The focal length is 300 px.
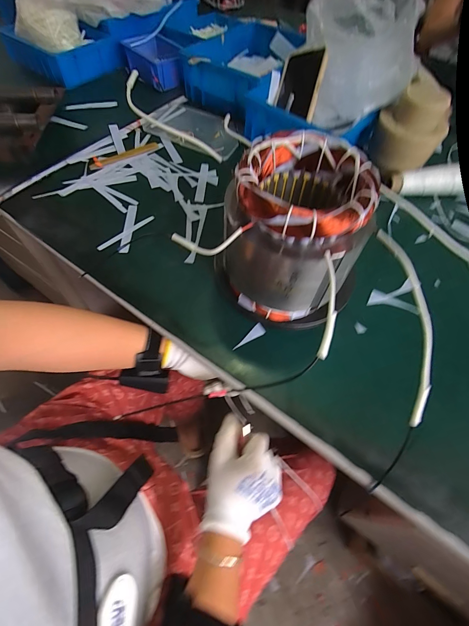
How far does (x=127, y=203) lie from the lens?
485mm

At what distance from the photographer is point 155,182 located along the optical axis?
52.0 centimetres

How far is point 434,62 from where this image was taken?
106.7 centimetres

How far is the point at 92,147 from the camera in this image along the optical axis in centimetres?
53.8

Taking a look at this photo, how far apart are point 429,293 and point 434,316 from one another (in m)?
0.037

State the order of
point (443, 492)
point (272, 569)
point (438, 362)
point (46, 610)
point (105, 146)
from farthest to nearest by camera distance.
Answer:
point (105, 146) > point (272, 569) > point (438, 362) > point (443, 492) > point (46, 610)

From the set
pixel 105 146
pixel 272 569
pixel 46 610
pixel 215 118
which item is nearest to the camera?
pixel 46 610

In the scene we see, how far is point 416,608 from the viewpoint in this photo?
0.789 m

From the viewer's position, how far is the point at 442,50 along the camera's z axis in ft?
3.394

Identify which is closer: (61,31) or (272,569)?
(272,569)

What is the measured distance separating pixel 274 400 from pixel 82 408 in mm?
336

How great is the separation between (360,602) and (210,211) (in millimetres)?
1104

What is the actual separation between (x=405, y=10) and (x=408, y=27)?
0.98 inches

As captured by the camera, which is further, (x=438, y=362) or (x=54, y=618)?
(x=438, y=362)

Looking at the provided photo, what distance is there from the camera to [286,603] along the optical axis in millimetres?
818

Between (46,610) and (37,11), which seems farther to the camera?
(37,11)

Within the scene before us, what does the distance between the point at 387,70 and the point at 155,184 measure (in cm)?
45.4

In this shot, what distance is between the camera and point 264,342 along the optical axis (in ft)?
1.236

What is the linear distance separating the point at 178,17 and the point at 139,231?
64.1 centimetres

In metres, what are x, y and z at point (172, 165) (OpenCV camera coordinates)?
(-0.111, -0.265, 0.540)

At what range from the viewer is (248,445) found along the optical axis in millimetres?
370

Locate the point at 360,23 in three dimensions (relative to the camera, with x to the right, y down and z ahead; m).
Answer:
(0.211, -0.486, 0.503)

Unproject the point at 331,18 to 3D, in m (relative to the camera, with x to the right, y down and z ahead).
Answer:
(0.170, -0.518, 0.527)
